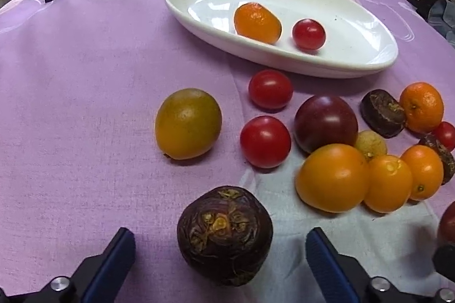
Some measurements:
1. In this frame rotated by 180 degrees, is the greenish orange at (188,123) to the left or right of the small tangerine at (258,22)?
right
2. To push the cherry tomato at (309,33) off the nearer of the photo's left and right edges, which side of it do I poke, right or left?
left
3. To crop the cherry tomato at (309,33) out of the photo while keeping the greenish orange at (188,123), which edge should you trim from: top or bottom?
top
4. In image pixels, stepping by dx = x of the small tangerine at (258,22) minus x of the greenish orange at (188,123) moves you which way, left or right?
right
